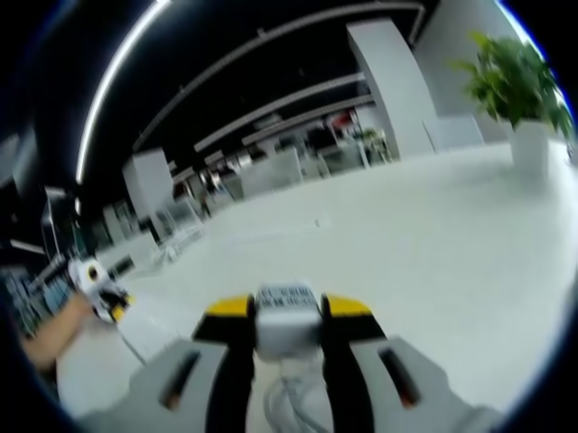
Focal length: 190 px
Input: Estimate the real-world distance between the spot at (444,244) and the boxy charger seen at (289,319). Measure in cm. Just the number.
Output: 20.9
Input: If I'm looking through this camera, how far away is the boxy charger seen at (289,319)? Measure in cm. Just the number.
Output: 8.7
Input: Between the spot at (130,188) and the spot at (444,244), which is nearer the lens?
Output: spot at (444,244)
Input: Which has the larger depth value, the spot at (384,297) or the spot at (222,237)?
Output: spot at (222,237)
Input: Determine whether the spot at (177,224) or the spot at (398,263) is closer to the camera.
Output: spot at (398,263)
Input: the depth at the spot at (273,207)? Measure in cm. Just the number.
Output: 66.2
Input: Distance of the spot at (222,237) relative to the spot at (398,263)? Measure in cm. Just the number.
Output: 45.9
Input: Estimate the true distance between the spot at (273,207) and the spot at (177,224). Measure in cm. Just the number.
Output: 286.5
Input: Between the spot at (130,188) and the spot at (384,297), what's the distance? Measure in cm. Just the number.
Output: 559.0
